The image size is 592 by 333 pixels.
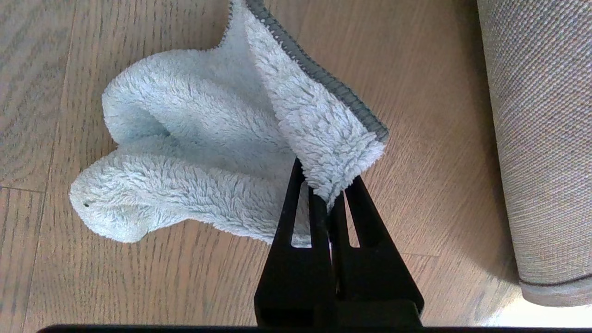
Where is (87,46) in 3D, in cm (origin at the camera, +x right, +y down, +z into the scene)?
(-12.5, -7.5, 17.8)

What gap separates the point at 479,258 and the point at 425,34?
0.251 m

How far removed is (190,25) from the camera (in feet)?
0.635

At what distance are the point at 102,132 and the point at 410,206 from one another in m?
0.265

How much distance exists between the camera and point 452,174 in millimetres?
290

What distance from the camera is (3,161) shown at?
7.13 inches

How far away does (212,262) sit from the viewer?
24.2 centimetres

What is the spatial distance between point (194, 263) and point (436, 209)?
23.5 centimetres

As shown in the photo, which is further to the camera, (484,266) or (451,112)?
(484,266)

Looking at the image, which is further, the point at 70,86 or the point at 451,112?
the point at 451,112

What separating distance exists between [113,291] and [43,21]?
0.601 ft

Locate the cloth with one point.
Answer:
(208, 152)

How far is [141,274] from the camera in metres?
0.229

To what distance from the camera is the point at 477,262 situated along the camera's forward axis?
1.114 ft

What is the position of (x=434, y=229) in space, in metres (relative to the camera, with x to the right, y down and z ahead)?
(0.143, 0.060, 0.311)

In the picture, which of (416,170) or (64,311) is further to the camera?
(416,170)

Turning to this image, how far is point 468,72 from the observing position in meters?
0.262

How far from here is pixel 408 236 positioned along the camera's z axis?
30.6cm
